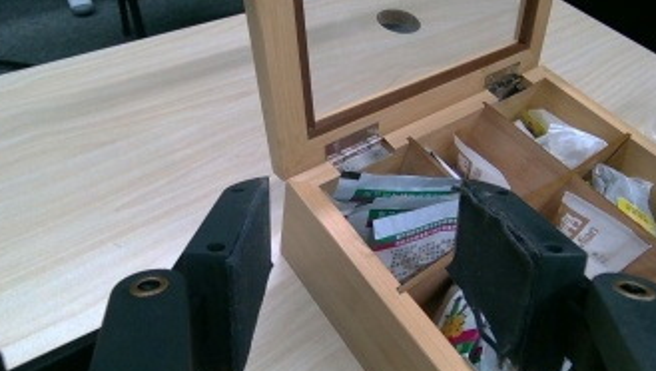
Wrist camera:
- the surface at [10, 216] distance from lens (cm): 27.5
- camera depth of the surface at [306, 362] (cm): 24.1
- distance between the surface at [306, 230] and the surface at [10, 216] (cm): 19.5
